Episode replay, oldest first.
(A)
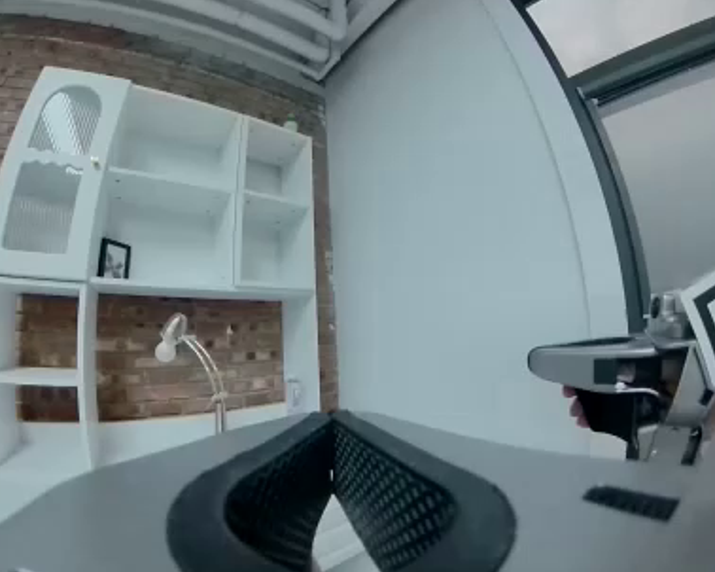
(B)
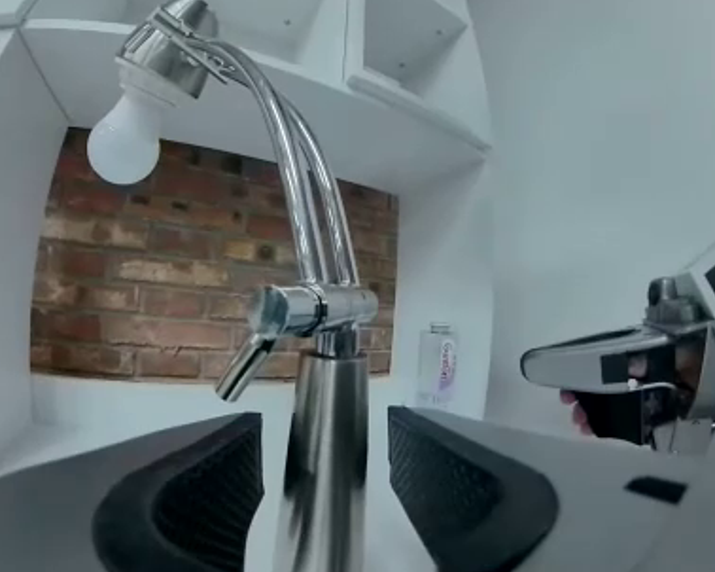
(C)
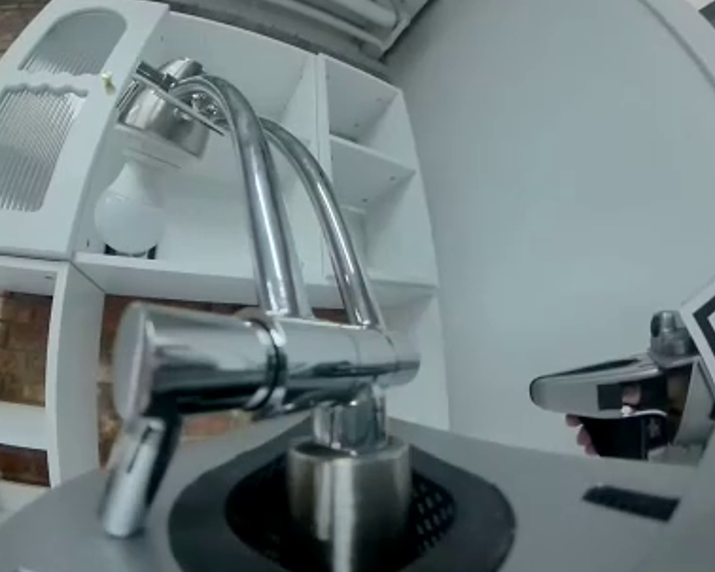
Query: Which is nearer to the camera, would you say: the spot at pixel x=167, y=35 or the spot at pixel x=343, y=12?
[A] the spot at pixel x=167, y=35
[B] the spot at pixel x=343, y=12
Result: [A]
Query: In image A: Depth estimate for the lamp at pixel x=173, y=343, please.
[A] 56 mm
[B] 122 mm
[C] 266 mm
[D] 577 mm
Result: [D]
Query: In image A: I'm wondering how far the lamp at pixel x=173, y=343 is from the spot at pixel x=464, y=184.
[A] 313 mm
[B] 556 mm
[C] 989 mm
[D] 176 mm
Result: [C]
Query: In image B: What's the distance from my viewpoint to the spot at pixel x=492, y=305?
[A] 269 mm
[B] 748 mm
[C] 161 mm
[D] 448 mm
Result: [D]
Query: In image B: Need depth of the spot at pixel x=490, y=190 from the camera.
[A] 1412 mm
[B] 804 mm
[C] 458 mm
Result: [C]
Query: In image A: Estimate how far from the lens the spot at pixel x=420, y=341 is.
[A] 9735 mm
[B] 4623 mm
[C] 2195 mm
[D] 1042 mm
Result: [D]
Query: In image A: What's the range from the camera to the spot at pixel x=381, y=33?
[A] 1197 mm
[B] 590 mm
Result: [A]
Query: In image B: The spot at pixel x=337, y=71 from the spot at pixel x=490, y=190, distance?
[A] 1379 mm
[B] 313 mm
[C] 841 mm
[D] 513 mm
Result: [B]
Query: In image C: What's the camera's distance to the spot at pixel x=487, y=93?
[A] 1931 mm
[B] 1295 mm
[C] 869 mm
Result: [C]
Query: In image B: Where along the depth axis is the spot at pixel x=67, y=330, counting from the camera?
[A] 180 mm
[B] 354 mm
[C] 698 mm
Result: [B]
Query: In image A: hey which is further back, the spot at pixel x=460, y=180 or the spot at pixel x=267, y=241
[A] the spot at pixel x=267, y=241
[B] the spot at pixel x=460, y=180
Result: [A]
